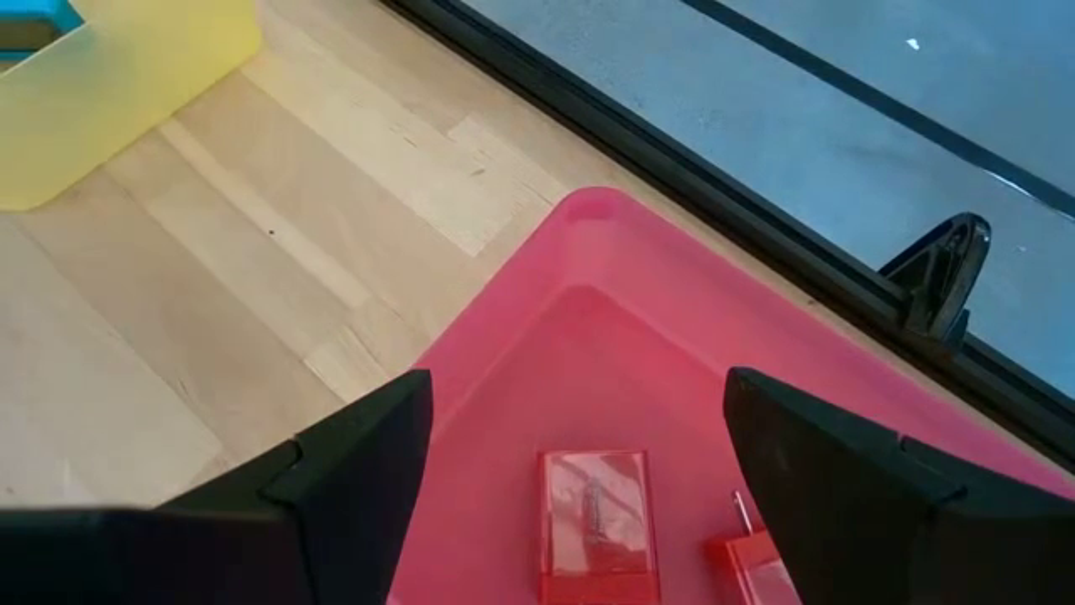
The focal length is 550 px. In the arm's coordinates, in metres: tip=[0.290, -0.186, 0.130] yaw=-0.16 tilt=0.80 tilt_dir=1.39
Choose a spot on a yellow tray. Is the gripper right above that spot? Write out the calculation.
Yellow tray: pixel (121, 73)
Going straight down, the gripper lands at: (555, 475)
Gap right in the image ~ -0.217 m
Gap up in the image ~ 0.191 m
Image right, in the arm's axes = (cos(yaw), sin(yaw)) = (cos(-0.16), sin(-0.16)) = (0.987, -0.159)
Image up, in the arm's axes = (-sin(yaw), cos(yaw)) = (0.159, 0.987)
Move = gap right * image right + gap up * image up = -0.217 * (0.987, -0.159) + 0.191 * (0.159, 0.987) = (-0.184, 0.223) m
New position = tip + move = (0.290, -0.186) + (-0.184, 0.223) = (0.106, 0.037) m
Distance to move = sqrt((-0.184)**2 + 0.223**2) = 0.289 m
Lined up (within 0.02 m)? 0.289 >= 0.02, so no
